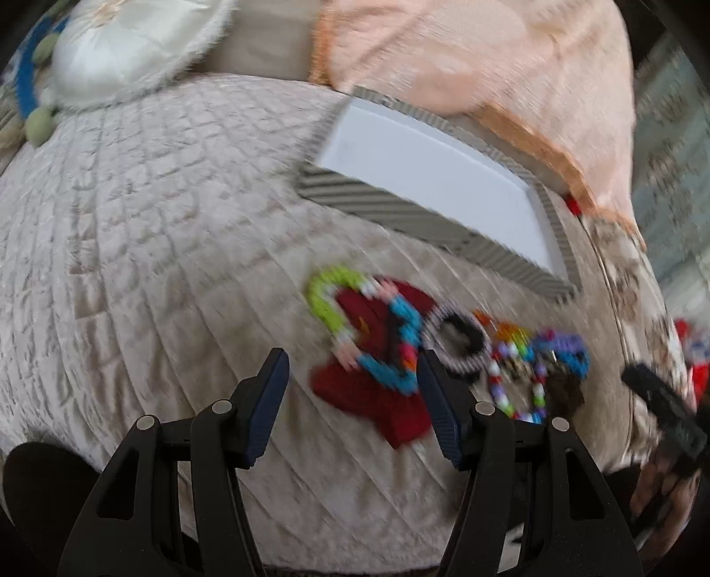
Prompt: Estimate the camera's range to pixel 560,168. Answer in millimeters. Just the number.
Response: 410

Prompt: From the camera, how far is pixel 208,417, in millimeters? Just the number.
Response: 68

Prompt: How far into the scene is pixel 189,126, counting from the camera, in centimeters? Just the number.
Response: 23.1

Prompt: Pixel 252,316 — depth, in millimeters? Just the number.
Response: 158

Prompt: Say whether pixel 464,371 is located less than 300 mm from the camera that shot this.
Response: yes

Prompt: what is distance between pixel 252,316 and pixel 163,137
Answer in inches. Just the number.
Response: 9.5

